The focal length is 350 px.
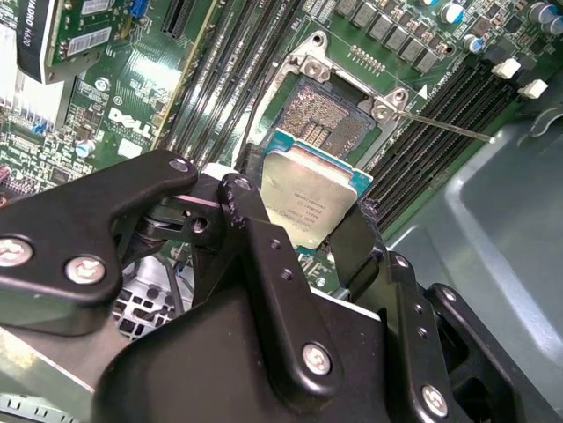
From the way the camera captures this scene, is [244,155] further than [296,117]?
No

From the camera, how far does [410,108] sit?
20.0cm

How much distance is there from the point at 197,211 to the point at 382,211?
0.545ft

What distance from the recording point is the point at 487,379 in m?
0.090

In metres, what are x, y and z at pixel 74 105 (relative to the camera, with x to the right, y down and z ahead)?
(-0.123, -0.062, 0.207)

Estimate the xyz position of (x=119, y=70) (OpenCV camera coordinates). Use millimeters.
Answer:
(-91, -78, 195)

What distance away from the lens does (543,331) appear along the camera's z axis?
0.455 ft

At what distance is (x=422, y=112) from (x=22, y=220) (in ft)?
0.652

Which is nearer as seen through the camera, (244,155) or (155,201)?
(155,201)

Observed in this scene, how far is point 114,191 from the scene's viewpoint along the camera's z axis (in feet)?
0.261

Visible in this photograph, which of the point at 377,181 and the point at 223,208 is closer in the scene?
the point at 223,208

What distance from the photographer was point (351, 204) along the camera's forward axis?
0.484 ft

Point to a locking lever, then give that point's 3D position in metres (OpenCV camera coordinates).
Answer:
(440, 124), at (0.079, -0.042, 0.171)

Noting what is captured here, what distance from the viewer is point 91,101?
20.5 cm

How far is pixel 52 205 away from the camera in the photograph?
0.067 meters

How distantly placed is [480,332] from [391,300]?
3.0 centimetres

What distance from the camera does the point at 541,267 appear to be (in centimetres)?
15.3

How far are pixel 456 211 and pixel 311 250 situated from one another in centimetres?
10.5
